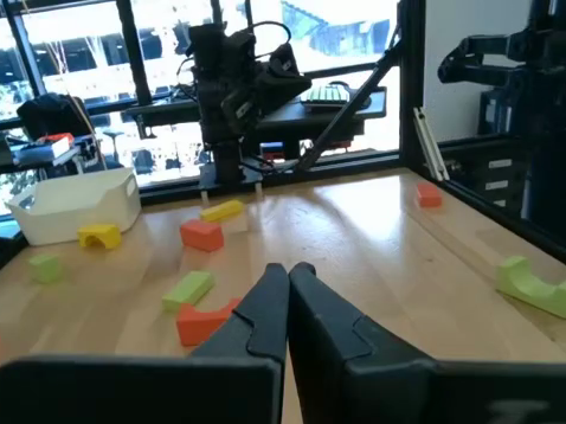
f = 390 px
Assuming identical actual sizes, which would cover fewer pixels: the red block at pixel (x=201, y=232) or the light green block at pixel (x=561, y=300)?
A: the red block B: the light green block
A
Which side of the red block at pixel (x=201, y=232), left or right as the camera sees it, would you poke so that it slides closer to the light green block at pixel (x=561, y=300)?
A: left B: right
A
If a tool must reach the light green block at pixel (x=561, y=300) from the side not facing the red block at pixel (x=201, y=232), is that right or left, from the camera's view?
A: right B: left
A
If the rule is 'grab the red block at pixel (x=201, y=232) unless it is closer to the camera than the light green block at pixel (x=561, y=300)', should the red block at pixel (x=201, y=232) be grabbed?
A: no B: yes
B
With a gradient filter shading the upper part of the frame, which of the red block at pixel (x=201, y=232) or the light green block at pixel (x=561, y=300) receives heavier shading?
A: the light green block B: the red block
B
